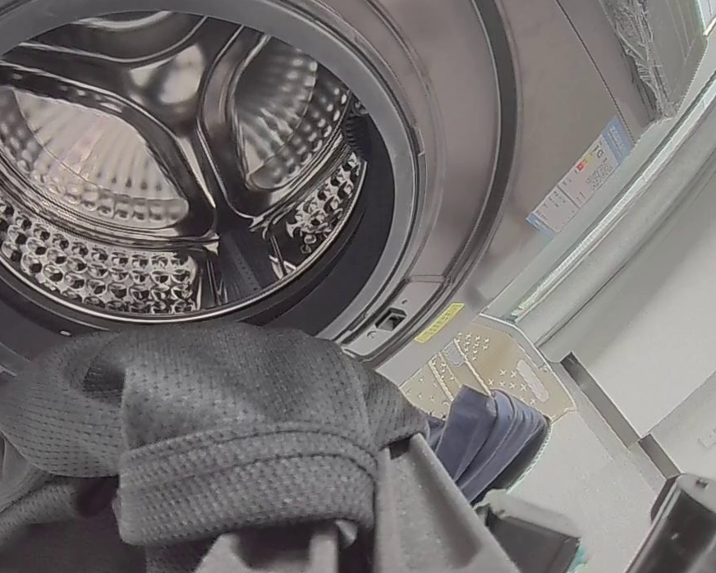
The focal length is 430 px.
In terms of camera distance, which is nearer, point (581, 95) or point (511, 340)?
point (581, 95)

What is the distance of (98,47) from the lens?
346mm

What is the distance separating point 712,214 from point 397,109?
226.4 centimetres

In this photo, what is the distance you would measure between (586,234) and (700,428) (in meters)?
1.28

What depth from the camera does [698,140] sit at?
1647 millimetres

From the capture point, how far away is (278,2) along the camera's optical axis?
152 mm

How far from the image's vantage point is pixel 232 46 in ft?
1.30

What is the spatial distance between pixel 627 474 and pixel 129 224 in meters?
2.39

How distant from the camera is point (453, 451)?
0.64 m

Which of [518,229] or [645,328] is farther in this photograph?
[645,328]

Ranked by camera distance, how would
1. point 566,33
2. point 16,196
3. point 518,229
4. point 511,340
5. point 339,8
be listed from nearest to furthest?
point 339,8 → point 566,33 → point 518,229 → point 16,196 → point 511,340

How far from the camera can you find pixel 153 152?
1.522 ft

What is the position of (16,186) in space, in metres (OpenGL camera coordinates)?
(-0.405, 0.098, -0.408)

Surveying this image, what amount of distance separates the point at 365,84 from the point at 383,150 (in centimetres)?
5.2

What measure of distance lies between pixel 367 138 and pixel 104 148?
35.8 centimetres

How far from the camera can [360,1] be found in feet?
0.55

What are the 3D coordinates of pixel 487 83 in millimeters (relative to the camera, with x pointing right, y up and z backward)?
(78, 117, -226)

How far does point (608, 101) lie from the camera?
0.27m

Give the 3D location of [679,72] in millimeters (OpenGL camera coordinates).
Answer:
(270, 161, -271)

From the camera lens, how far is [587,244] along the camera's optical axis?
74.47 inches

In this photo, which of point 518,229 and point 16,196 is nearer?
point 518,229

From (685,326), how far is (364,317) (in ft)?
7.02

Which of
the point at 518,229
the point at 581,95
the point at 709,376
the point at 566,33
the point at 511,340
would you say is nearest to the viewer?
the point at 566,33
